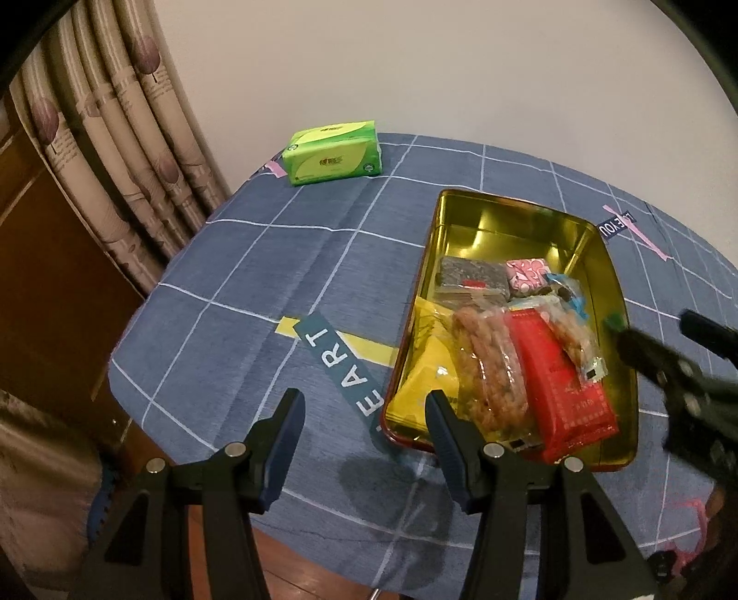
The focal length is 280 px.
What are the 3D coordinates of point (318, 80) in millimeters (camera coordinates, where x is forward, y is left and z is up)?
(407, 88, 469)

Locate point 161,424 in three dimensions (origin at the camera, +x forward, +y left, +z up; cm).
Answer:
(20.5, 19.3, -10.1)

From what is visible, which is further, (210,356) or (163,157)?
(163,157)

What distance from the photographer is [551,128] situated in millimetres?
322

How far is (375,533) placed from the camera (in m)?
0.15

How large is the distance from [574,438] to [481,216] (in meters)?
0.23

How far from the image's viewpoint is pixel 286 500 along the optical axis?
16.5 centimetres

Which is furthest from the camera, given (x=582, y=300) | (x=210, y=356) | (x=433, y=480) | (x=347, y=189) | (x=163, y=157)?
(x=163, y=157)

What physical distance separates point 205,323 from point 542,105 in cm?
58.8

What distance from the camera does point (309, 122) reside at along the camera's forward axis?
499 millimetres

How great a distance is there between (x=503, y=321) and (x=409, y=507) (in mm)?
136

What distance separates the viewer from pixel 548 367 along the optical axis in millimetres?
142

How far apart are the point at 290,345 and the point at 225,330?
0.08 m

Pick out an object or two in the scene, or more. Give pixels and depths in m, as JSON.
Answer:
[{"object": "tray", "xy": [508, 203], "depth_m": 0.243}, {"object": "green tissue pack", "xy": [332, 155], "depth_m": 0.342}]

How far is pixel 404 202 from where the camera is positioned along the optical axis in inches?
12.76

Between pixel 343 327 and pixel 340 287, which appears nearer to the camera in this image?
pixel 343 327

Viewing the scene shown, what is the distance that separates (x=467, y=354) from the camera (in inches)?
5.92

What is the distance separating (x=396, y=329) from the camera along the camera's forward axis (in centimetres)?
23.2
